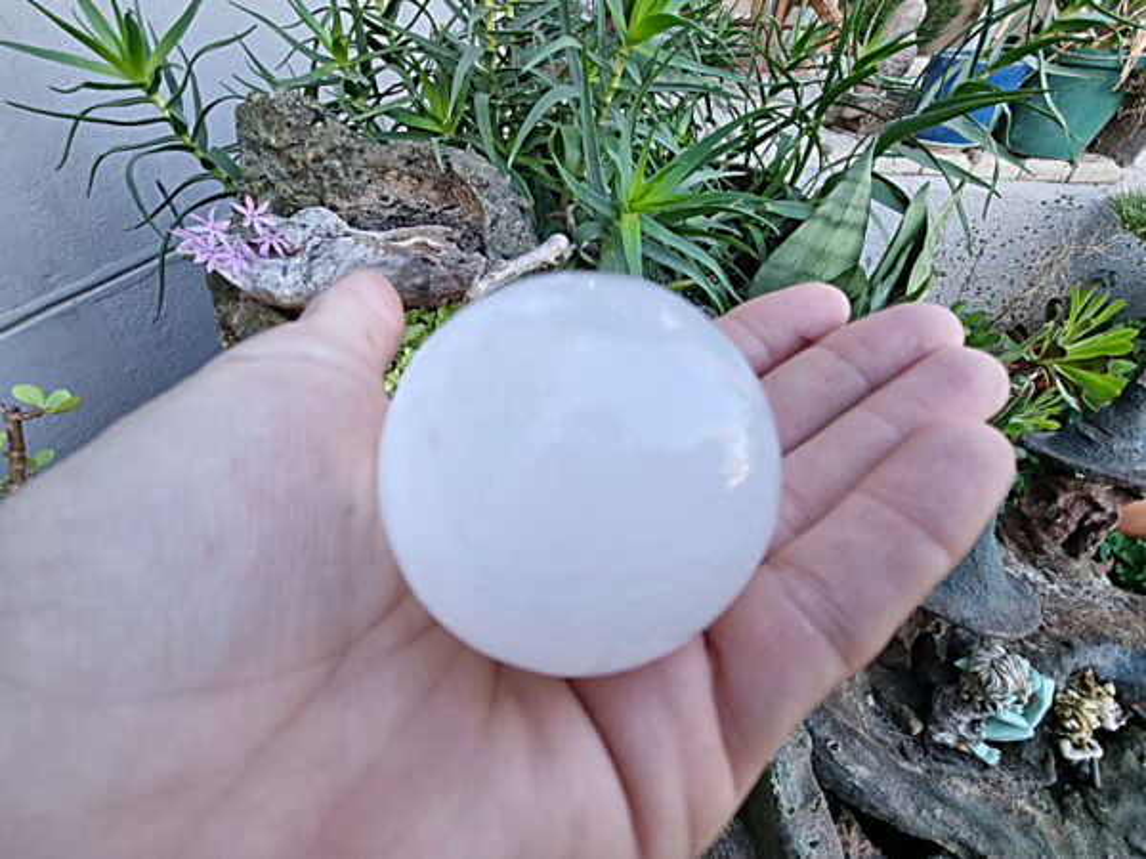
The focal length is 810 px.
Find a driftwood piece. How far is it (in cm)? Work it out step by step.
Pixel: (379, 252)
Edges: (214, 275), (570, 252)
Size in the image = √((570 − 214)² + (275 − 252)²) = 357 px
Real size ≈ 25.7 cm
Distance = focal length × real size ÷ size in the image = 810 × 25.7 ÷ 357 = 58.3 cm
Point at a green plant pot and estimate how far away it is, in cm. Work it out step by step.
Pixel: (1070, 102)
Edges: (1017, 153), (1118, 58)
Size in the image = √((1118 − 1017)² + (153 − 58)²) = 139 px
Real size ≈ 19.3 cm
Distance = focal length × real size ÷ size in the image = 810 × 19.3 ÷ 139 = 112.5 cm
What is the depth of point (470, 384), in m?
0.337
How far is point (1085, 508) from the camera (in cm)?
79.0
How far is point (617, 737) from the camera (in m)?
0.387
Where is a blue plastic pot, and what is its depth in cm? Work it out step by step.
Pixel: (978, 115)
Edges: (917, 134), (1024, 63)
Size in the image = √((1024 − 917)² + (134 − 63)²) = 128 px
Real size ≈ 17.6 cm
Distance = focal length × real size ÷ size in the image = 810 × 17.6 ÷ 128 = 111.4 cm
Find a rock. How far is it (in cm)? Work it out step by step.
Pixel: (377, 178)
Edges: (235, 128), (533, 231)
Size in the image = √((533 − 235)² + (231 − 128)²) = 315 px
Real size ≈ 23.4 cm
Distance = focal length × real size ÷ size in the image = 810 × 23.4 ÷ 315 = 60.2 cm
